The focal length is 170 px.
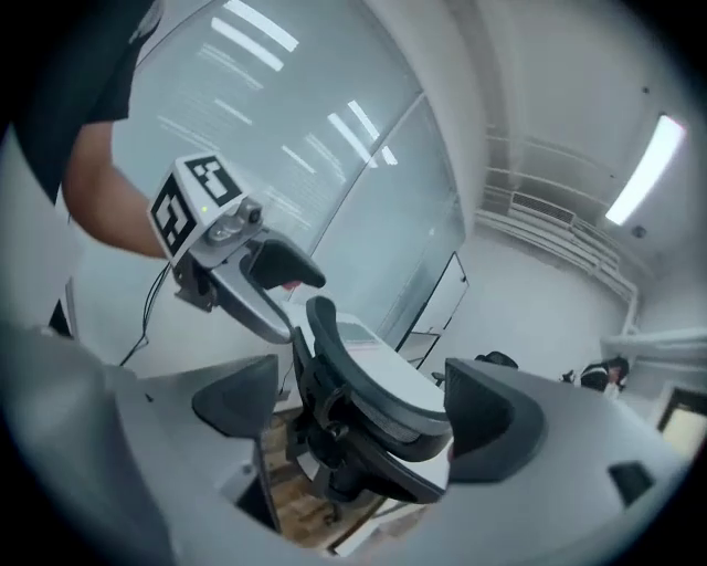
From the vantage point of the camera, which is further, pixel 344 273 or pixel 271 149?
pixel 344 273

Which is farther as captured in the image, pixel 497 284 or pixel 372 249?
pixel 497 284

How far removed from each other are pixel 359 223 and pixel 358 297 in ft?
1.70

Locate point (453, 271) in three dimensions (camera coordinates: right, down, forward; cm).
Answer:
(105.7, -9.1, 165.3)

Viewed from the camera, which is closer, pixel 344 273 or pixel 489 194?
pixel 344 273

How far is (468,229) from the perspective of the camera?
2266mm

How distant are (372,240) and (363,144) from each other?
22.77 inches

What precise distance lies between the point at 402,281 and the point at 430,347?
121.7 cm

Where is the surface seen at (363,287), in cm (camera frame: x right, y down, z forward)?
(6.0, 5.9, 119.1)

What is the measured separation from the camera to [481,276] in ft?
7.30

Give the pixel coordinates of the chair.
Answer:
(363, 387)

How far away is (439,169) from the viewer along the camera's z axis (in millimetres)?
1260

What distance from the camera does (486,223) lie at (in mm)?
2231

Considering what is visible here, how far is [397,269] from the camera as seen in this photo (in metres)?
1.37

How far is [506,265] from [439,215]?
1585 millimetres

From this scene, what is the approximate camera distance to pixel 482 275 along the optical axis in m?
2.22

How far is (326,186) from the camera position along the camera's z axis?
29.60 inches

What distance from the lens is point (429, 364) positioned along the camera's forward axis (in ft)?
7.69
